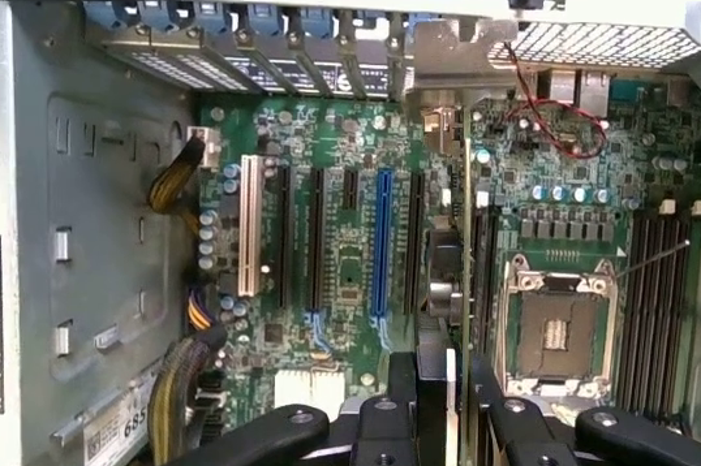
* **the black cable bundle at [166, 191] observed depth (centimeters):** 25.4
